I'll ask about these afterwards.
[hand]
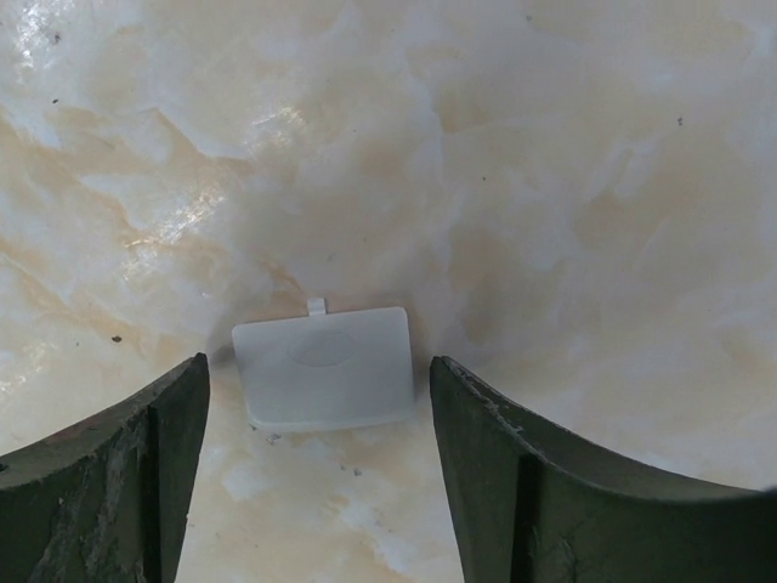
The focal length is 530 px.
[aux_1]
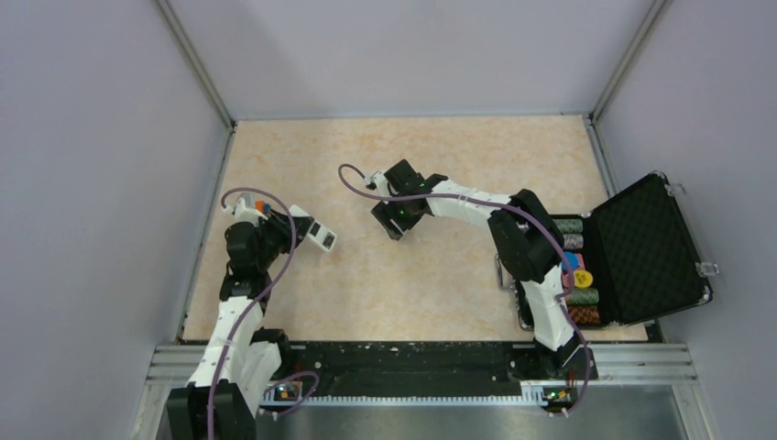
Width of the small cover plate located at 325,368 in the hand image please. Approximately 5.0cm
